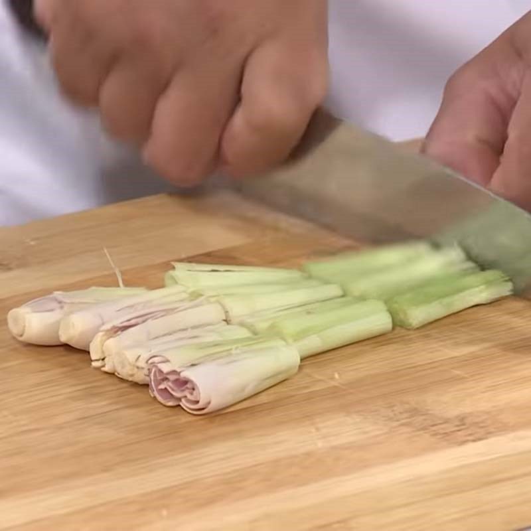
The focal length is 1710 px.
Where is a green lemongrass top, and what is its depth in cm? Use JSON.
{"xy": [366, 259], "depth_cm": 63.1}
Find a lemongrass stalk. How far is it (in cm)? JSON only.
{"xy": [221, 378], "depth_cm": 55.5}
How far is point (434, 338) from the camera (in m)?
0.587
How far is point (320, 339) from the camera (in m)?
0.580
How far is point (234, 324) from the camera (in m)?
0.592
